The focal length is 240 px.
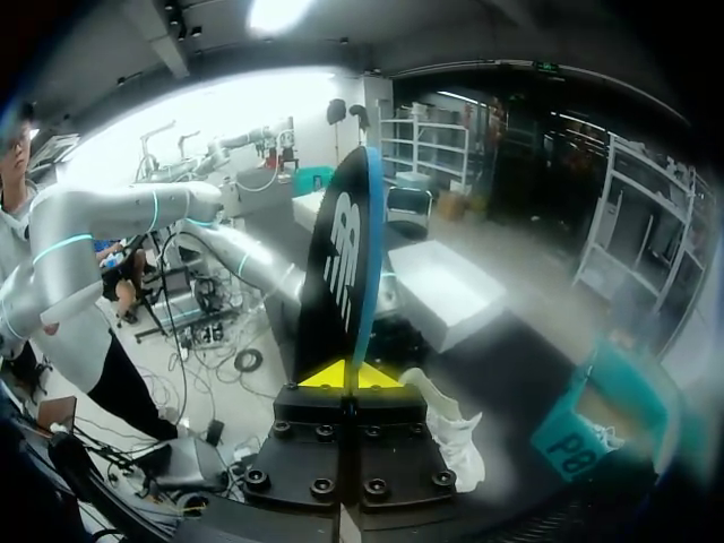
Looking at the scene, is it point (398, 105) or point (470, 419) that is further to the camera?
point (398, 105)

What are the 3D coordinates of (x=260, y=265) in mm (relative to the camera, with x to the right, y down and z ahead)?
(-215, -17, 517)

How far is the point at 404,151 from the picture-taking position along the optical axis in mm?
4454

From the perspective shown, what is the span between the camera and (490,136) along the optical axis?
2585 millimetres

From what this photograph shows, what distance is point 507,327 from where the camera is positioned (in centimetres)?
62.2

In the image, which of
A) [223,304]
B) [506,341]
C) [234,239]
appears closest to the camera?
[234,239]

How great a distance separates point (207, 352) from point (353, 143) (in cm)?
446.7

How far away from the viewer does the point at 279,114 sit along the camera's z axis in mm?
3446

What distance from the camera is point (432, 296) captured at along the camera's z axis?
0.617 m

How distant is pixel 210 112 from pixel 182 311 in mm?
3405

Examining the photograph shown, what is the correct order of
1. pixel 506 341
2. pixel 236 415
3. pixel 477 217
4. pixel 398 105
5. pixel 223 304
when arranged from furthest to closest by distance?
pixel 398 105, pixel 477 217, pixel 223 304, pixel 236 415, pixel 506 341

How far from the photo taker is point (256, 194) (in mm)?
2010

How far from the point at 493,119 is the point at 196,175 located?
350.9 cm

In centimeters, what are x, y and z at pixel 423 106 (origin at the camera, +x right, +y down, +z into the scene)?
(118.3, -284.5, 325.1)

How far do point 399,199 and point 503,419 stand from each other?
5.286 feet

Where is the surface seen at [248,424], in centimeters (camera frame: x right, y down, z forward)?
(-59.5, 84.9, 104.3)

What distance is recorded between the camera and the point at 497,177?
121.96 inches

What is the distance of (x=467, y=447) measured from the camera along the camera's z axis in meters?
0.299

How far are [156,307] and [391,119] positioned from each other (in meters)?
5.088

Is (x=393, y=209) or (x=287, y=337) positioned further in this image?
(x=393, y=209)

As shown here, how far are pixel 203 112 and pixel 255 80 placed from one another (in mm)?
1057

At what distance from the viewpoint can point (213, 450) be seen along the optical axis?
29.61 inches

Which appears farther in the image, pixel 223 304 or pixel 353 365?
pixel 223 304
